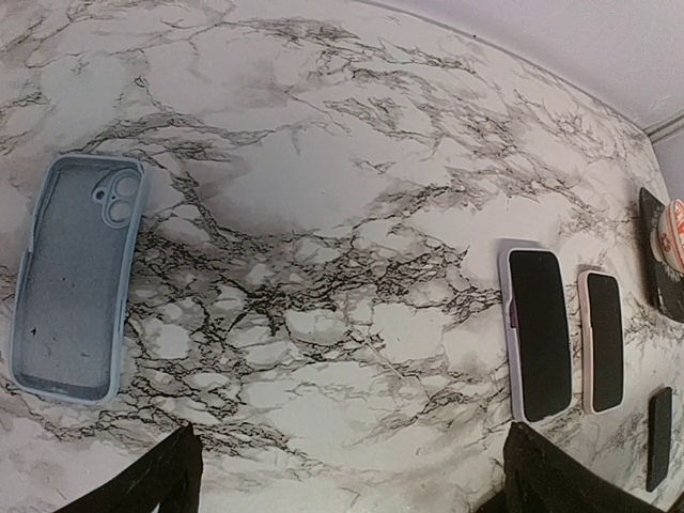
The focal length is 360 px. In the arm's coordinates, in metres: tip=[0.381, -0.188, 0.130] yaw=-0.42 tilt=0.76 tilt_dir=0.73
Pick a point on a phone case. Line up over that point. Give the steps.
Phone case: at (75, 278)
Where the gripper would land: (280, 400)
Gap right in the picture ≈ -0.132 m
Gap up in the picture ≈ 0.067 m
Picture right, in the arm's axes = (cos(yaw), sin(yaw)) = (cos(-0.42), sin(-0.42)) = (0.913, -0.408)
Picture up, in the arm's axes = (-sin(yaw), cos(yaw)) = (0.408, 0.913)
Move = gap right × picture right + gap up × picture up = -0.132 × (0.913, -0.408) + 0.067 × (0.408, 0.913) = (-0.093, 0.115) m
Goal = tip + move = (0.381, -0.188) + (-0.093, 0.115) = (0.288, -0.073) m
Distance to move = √((-0.093)² + 0.115²) = 0.148 m
Lined up already (within 0.02 m)? 0.148 ≥ 0.02, so no
